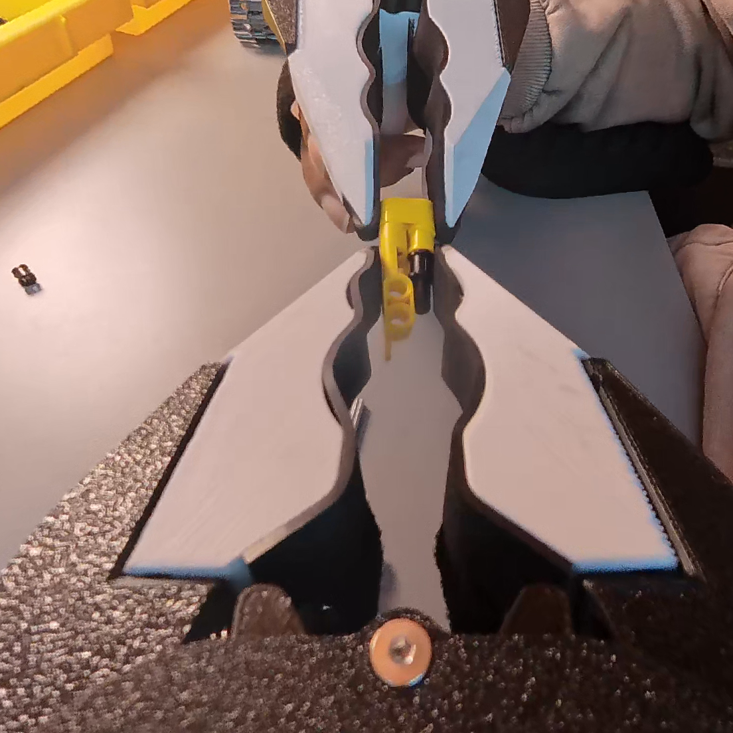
Seen from the camera, the black pin @ column 421, row 276 lies at a depth of 13.6 cm.
The estimated distance from pixel column 17, row 477 to the black pin @ column 421, row 276 is 17.1 cm.
Relative to the camera, pixel column 292, row 691 sits at a depth of 5.4 cm.
A straight line from pixel column 70, row 556 to pixel column 675, row 651 would be 6.9 cm long.
The depth of pixel column 297, row 40 is 15.5 cm.
Depth-wise, of pixel column 675, row 651 and pixel column 20, row 263, the nearer is pixel column 675, row 651.
In this image, the depth of pixel column 344, row 180 is roughly 14.2 cm.
